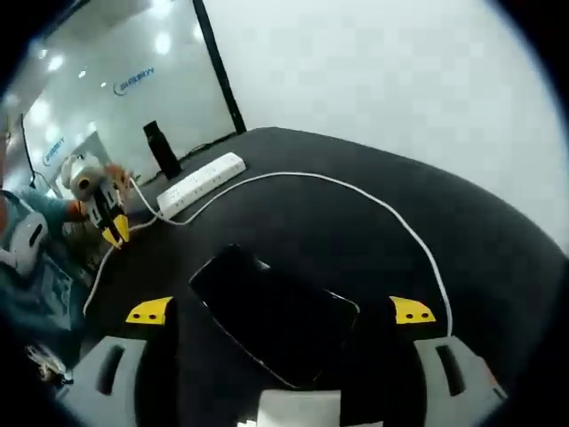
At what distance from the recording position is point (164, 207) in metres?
0.304

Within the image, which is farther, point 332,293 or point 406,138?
point 406,138

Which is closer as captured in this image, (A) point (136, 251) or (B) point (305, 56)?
(A) point (136, 251)

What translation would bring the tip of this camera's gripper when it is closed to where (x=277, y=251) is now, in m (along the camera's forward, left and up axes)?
(0.063, 0.017, 0.016)

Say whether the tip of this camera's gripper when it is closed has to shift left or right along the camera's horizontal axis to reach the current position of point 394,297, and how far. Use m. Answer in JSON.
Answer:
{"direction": "right", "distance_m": 0.042}

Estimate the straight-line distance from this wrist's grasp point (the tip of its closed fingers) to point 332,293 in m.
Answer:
0.031

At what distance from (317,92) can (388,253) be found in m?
0.408

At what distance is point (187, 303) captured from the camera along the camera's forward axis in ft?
0.525

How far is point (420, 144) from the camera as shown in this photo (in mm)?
242

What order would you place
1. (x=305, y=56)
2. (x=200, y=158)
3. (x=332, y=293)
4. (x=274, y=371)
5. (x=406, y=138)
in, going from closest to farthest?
(x=274, y=371), (x=332, y=293), (x=406, y=138), (x=305, y=56), (x=200, y=158)

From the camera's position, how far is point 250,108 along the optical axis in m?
0.738

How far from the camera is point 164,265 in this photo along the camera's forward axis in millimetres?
217

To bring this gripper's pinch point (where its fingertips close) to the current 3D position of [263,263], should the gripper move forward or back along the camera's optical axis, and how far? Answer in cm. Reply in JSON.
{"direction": "forward", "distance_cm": 5.2}

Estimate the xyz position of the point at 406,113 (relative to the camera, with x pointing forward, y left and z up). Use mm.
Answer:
(233, -207, 168)

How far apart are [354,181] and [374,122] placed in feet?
0.534

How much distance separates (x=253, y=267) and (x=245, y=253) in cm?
2.7

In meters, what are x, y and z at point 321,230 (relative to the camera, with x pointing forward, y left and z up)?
(0.196, -0.040, -0.019)

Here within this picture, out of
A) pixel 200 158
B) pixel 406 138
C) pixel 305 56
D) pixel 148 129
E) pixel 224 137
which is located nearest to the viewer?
pixel 406 138

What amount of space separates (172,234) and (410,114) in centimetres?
44.8

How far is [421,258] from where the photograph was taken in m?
0.131

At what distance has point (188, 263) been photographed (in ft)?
0.686

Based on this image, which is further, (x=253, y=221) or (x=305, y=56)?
(x=305, y=56)

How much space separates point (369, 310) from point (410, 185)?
0.653 ft

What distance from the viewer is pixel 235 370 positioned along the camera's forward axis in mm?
100

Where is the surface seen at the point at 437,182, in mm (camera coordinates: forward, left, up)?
(197, -218, 43)

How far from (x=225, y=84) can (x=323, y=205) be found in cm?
90.2

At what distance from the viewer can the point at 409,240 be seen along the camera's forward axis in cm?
15.0
